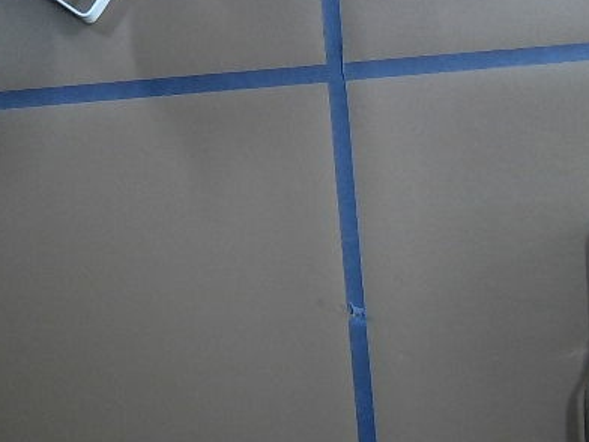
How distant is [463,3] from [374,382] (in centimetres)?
21.6

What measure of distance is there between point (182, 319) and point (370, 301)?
10.5 cm

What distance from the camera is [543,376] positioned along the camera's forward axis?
39.9 centimetres

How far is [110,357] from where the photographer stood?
1.249 feet

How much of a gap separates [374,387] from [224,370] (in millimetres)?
84

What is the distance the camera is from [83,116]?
380mm

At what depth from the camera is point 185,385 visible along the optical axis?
38.4 centimetres

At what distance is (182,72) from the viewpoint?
38.4 centimetres

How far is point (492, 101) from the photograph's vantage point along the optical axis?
39.7cm

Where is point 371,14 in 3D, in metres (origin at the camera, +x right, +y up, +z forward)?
(0.043, 0.115, 0.392)

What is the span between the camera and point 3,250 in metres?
0.38

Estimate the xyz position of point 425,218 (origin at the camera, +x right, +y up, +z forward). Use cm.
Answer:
(7.3, 0.1, 39.5)

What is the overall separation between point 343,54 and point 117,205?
15.0cm

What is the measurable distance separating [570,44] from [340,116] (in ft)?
0.44

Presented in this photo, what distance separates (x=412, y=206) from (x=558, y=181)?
0.08m

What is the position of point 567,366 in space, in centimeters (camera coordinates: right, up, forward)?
(15.1, -8.1, 40.0)

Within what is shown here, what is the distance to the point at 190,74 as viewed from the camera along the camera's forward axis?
384 mm

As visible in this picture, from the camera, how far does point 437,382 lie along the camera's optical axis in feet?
1.30
